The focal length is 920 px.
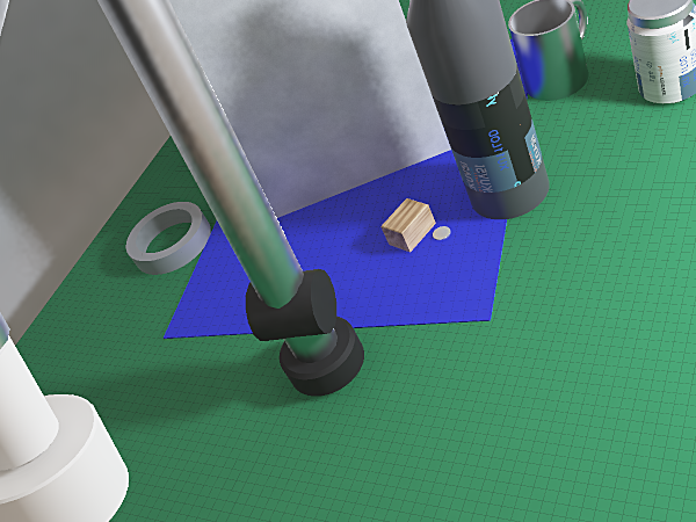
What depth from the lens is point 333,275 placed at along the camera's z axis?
100.8cm

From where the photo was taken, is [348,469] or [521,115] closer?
[348,469]

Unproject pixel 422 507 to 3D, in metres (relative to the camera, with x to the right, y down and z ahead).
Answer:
(0.063, 0.207, 0.768)

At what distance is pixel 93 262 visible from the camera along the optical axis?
119.2 cm

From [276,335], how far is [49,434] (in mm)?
374

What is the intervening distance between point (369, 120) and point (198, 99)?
36.7cm

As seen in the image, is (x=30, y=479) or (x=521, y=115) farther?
(x=521, y=115)

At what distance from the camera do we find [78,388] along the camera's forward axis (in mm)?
1032

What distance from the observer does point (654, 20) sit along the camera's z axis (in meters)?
0.936

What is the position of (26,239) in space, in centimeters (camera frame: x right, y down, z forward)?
(-43.7, -2.9, 127.1)

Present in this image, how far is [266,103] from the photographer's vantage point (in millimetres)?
1014

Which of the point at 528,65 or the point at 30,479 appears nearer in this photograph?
the point at 30,479

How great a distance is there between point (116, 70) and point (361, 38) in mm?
558

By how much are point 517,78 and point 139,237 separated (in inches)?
20.69

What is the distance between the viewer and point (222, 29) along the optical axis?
0.951 m

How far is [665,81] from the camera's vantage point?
3.225ft

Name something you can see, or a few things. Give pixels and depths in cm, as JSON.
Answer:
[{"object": "mug", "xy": [553, 50], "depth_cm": 103.8}, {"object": "jar", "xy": [665, 44], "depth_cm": 95.1}, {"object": "block", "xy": [408, 224], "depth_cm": 97.6}]

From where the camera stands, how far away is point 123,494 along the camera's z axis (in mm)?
512
